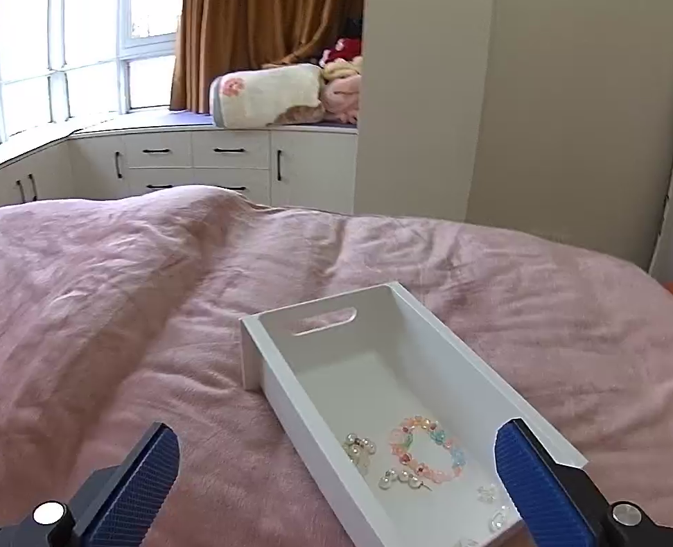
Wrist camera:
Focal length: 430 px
Query: For the spot at pixel x=669, y=269 and the pink bedspread at pixel x=53, y=360, how much farther from the camera is the first? I need it in centimeters. Just the number.
Result: 95.4
Query: Of the spot at pixel x=416, y=75 and the spot at pixel x=113, y=33, which one is farther from the camera?
Result: spot at pixel x=113, y=33
Query: What depth does the camera see the white wall column at pixel x=434, y=41 at? I need it in centimeters. Just the number.
Result: 112.6
Query: Between the spot at pixel x=385, y=334 and the spot at pixel x=404, y=135, which is further from where the shot was taken?
Result: spot at pixel x=404, y=135
Query: the depth at the spot at pixel x=409, y=424? I need it in centimeters. Just the number.
Result: 42.6
